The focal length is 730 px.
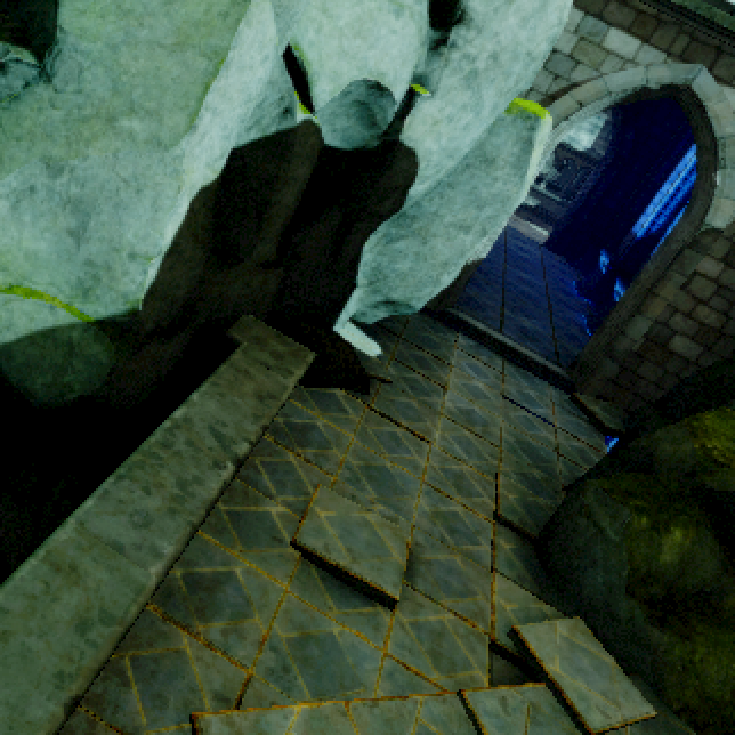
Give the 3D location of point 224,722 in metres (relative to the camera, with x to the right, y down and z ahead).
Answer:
(-0.96, 2.30, 4.84)

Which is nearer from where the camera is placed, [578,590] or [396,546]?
[396,546]

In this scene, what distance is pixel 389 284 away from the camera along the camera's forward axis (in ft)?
34.9

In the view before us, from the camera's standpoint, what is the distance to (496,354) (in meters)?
13.6

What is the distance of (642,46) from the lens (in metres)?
11.7

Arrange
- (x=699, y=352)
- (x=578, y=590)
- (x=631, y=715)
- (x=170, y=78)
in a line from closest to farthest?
1. (x=170, y=78)
2. (x=631, y=715)
3. (x=578, y=590)
4. (x=699, y=352)

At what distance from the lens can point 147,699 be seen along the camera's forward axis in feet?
15.5

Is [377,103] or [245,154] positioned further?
[377,103]

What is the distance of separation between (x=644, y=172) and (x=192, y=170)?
768 inches

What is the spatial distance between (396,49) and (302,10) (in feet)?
4.83

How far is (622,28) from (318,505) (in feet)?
29.7

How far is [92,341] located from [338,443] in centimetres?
320

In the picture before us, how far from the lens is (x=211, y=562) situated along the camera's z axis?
5.94 metres

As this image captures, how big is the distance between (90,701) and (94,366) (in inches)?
113

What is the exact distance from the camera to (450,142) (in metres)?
9.12

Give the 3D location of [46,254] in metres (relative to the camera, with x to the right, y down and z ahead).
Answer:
(-2.96, -1.05, 6.32)

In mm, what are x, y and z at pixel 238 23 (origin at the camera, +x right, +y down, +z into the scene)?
(-1135, -2993, 6059)

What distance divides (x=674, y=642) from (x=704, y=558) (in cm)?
104

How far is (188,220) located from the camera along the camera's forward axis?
6568 mm

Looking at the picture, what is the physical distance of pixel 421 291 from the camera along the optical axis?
1076 centimetres

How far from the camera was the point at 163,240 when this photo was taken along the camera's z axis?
6.30 meters

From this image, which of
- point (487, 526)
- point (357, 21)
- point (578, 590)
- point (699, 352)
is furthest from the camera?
point (699, 352)

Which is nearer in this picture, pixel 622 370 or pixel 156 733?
pixel 156 733
